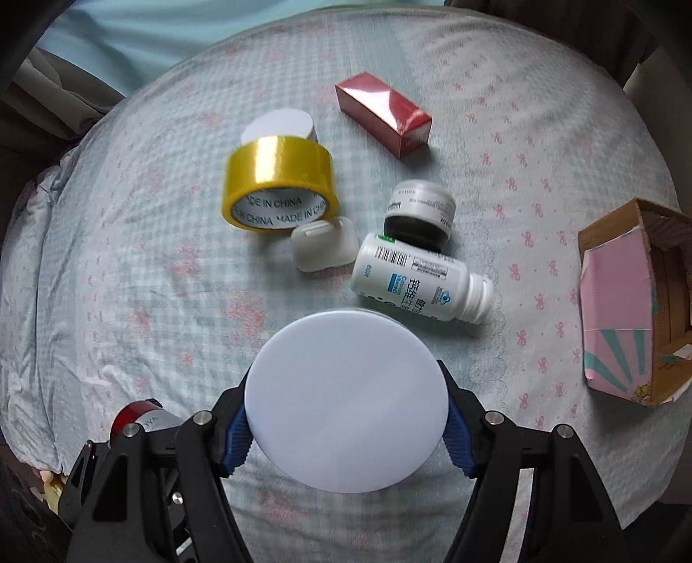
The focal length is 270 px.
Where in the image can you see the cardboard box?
(635, 304)

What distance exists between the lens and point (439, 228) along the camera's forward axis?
0.202 metres

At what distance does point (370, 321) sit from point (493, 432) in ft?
0.185

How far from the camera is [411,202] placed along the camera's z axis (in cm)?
21.1

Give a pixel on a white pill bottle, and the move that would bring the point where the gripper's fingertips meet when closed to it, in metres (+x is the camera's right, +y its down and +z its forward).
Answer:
(416,277), offset (0.053, -0.049, 0.072)

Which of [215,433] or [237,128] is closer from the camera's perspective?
[215,433]

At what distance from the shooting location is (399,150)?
0.243 meters

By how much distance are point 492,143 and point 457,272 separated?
0.186 meters

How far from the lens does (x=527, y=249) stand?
22.7cm

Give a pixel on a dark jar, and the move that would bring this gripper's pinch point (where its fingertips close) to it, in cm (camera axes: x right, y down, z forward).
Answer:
[420,215], offset (6.0, -10.1, 7.7)

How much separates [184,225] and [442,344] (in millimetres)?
344

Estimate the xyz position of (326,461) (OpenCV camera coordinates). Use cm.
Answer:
(-0.7, 6.0, 8.1)

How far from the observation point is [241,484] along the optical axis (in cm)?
24.4

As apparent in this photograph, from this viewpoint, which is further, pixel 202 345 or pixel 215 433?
pixel 202 345

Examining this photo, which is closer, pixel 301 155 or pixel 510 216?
pixel 301 155

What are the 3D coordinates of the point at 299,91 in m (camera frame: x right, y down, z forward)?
(-0.066, -0.288, 0.292)

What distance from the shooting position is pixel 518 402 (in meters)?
0.212

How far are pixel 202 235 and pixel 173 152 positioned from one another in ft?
0.641

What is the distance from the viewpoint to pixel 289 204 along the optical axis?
0.248m

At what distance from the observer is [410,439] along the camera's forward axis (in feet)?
0.268
